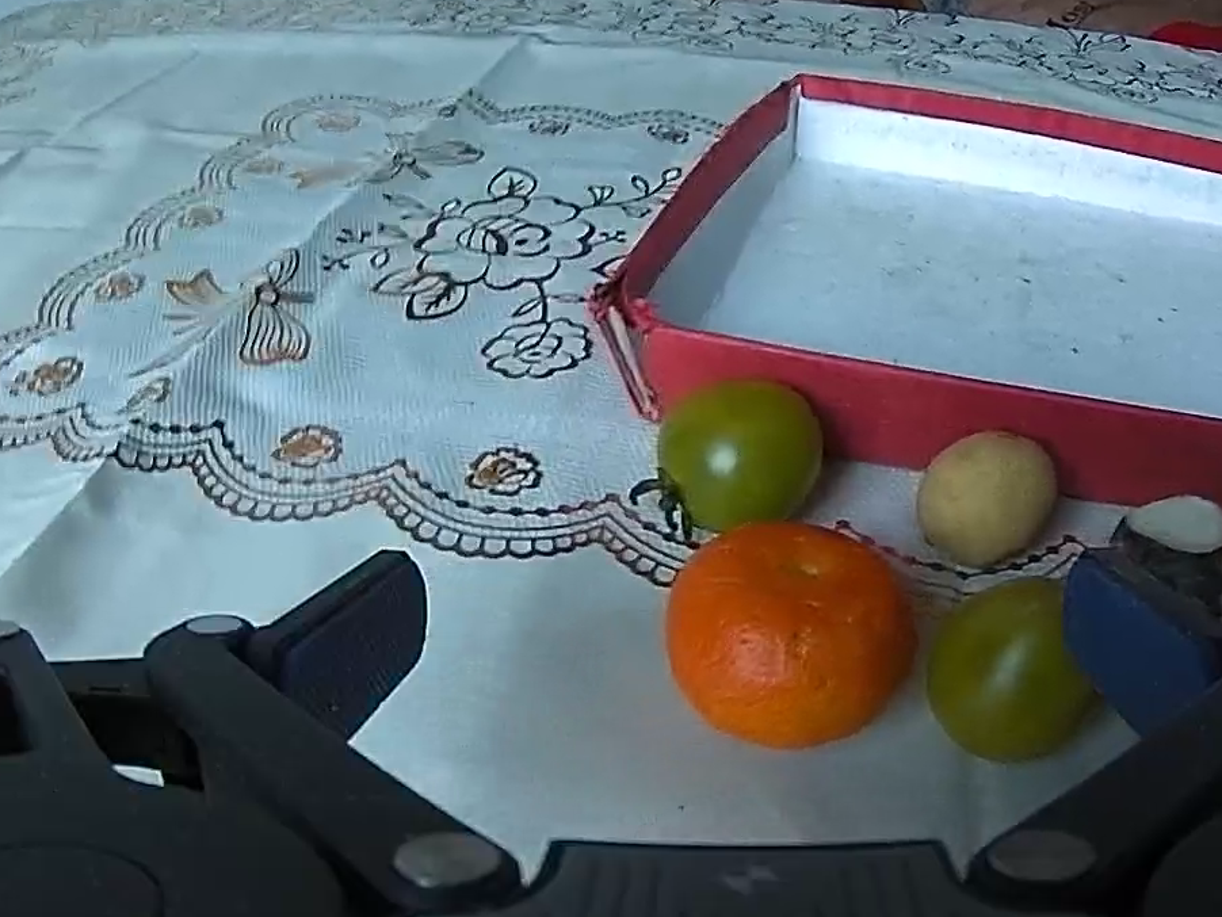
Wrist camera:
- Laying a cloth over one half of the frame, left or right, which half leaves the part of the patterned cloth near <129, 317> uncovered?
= right
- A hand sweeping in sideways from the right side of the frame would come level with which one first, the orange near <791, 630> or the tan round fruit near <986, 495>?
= the tan round fruit
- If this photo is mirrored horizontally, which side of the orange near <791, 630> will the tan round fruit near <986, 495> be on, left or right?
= left
